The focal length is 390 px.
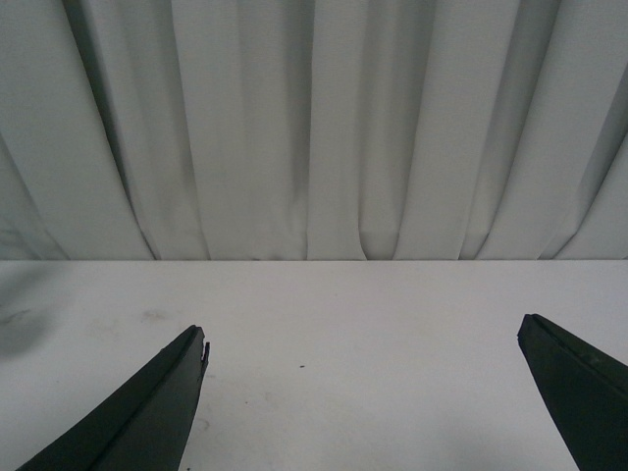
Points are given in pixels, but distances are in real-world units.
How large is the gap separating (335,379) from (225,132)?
0.296 metres

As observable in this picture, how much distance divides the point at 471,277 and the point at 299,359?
0.940 feet

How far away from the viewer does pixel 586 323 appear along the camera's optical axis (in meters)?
0.478

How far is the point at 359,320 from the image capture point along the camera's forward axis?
0.484m

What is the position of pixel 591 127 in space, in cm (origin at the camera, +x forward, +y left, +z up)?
(43.9, -31.4, 12.8)

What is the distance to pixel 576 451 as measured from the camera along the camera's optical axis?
0.264ft

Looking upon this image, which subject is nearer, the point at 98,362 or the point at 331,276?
the point at 98,362

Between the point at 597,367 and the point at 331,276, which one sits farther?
the point at 331,276

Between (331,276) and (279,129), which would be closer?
(279,129)

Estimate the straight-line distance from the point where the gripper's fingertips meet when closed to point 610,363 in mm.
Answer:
56

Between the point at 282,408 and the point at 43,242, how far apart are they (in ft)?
1.459

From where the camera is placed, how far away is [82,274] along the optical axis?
0.567 meters

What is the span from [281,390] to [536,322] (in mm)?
341

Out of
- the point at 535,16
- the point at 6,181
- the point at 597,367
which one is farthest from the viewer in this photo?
the point at 6,181

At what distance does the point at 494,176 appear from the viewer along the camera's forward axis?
499mm

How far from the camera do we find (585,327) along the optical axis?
47.3 centimetres

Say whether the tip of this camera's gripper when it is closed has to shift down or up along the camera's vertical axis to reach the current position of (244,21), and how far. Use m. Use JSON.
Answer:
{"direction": "up", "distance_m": 0.237}

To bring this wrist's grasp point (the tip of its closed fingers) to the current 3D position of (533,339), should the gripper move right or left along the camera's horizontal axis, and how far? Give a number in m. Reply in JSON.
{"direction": "right", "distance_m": 0.044}

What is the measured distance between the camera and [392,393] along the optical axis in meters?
0.389

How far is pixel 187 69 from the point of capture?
15.86 inches

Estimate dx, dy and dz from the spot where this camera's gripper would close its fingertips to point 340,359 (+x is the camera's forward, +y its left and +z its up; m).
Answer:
(0.327, -0.021, -0.108)

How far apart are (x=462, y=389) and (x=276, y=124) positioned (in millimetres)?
348

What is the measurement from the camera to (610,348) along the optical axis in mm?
443

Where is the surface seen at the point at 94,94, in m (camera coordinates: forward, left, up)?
(0.447, 0.253, 0.168)

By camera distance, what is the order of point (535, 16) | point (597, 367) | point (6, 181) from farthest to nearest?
1. point (6, 181)
2. point (535, 16)
3. point (597, 367)

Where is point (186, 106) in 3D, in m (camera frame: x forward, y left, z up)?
(0.427, 0.140, 0.147)

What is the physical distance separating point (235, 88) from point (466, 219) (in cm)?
33.7
